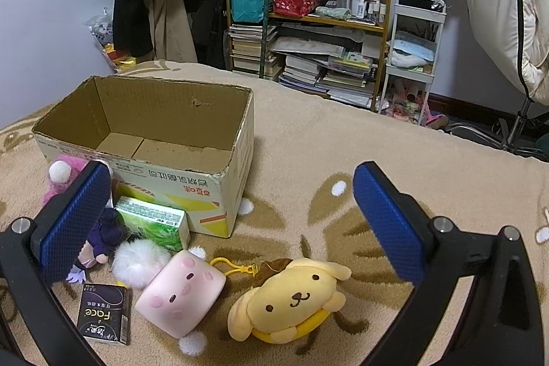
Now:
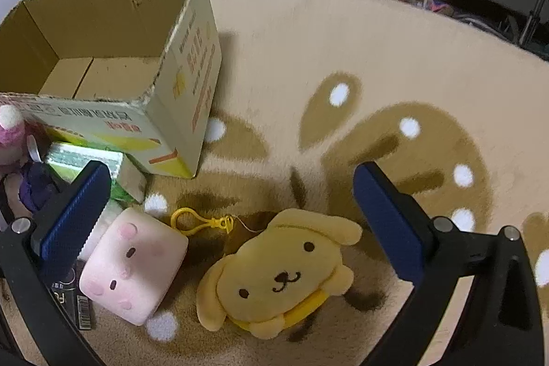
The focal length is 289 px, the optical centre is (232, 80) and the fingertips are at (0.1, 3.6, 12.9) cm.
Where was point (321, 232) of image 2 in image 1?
[324, 270]
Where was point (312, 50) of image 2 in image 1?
[321, 155]
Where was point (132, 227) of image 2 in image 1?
[191, 260]
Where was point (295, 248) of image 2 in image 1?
[306, 277]
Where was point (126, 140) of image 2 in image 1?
[191, 201]
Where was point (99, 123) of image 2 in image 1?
[177, 186]
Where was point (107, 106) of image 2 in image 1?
[193, 175]
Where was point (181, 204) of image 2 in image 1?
[218, 255]
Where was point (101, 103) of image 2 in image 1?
[189, 172]
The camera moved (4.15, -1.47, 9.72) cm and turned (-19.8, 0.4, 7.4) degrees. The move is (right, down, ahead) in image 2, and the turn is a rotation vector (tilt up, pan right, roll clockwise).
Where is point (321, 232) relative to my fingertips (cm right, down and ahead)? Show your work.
In image 1: (324, 270)
Lens distortion: too large to triangulate
Depth by eye ~ 14.9 cm
Right of the camera ~ 5.3 cm
Down from the camera ~ 9.1 cm
From the fingertips = (right, down, depth) - fingertips = (5.3, 9.1, 14.9) - (0.1, 3.6, 12.9) = (5.2, 5.5, 2.0) cm
Between the fingers? no
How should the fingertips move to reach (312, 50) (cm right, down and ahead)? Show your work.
In image 1: (321, 155)
Lens distortion: small
Corrected for the turn = (321, 155) rotated by (19.8, -0.4, -7.4) degrees = (319, 42)
Parallax in y = 42 - 50 = -8 px, too small to triangulate
Depth by eye ~ 31.3 cm
Right of the camera ~ 9.0 cm
Down from the camera ~ -3.4 cm
From the fingertips = (right, down, depth) - fingertips = (9.0, -3.4, 31.3) - (0.1, 3.6, 12.9) = (8.9, -7.0, 18.4) cm
Between the fingers? no
